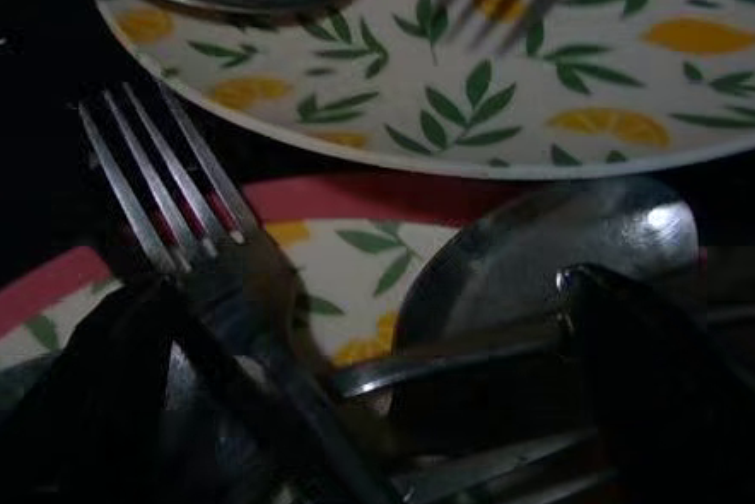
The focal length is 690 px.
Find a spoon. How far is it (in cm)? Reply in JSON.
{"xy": [547, 269], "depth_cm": 13.4}
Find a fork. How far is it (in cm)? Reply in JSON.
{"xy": [180, 217], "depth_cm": 15.3}
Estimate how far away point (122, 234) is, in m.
0.15
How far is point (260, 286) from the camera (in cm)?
12.9
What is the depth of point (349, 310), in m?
0.14
